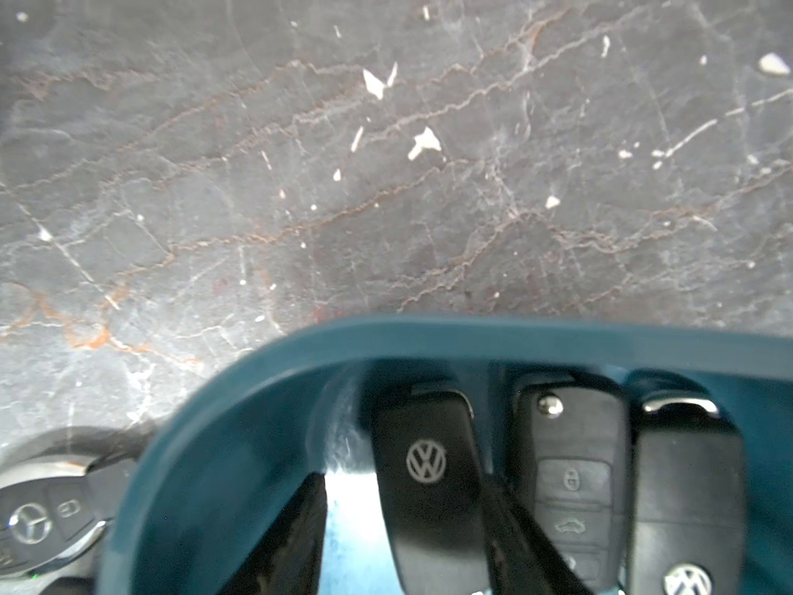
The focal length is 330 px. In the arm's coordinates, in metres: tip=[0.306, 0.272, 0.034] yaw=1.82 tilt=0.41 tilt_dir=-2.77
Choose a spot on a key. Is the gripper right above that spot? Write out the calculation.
Key: at (428, 463)
Where the gripper would land: (410, 481)
Gap right in the picture ≈ 0.005 m
Gap up in the picture ≈ 0.005 m
Picture right, in the arm's axes = (cos(yaw), sin(yaw)) = (cos(1.82), sin(1.82)) = (-0.247, 0.969)
Picture up, in the arm's axes = (-sin(yaw), cos(yaw)) = (-0.969, -0.247)
Move = gap right * picture right + gap up * picture up = 0.005 * (-0.247, 0.969) + 0.005 * (-0.969, -0.247) = (-0.006, 0.004) m
New position = tip + move = (0.306, 0.272) + (-0.006, 0.004) = (0.300, 0.276) m
Length of the move = sqrt((-0.006)^2 + 0.004^2) = 0.007 m
Lined up (within 0.02 m)? 0.007 < 0.02, so yes
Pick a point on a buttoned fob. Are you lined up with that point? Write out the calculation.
Buttoned fob: at (573, 478)
Where the gripper would land: (410, 481)
Gap right in the picture ≈ 0.048 m
Gap up in the picture ≈ 0.001 m
Picture right, in the arm's axes = (cos(yaw), sin(yaw)) = (cos(1.82), sin(1.82)) = (-0.247, 0.969)
Picture up, in the arm's axes = (-sin(yaw), cos(yaw)) = (-0.969, -0.247)
Move = gap right * picture right + gap up * picture up = 0.048 * (-0.247, 0.969) + 0.001 * (-0.969, -0.247) = (-0.013, 0.046) m
New position = tip + move = (0.306, 0.272) + (-0.013, 0.046) = (0.293, 0.318) m
Length of the move = sqrt((-0.013)^2 + 0.046^2) = 0.048 m
Lined up (within 0.02 m)? 0.048 >= 0.02, so no
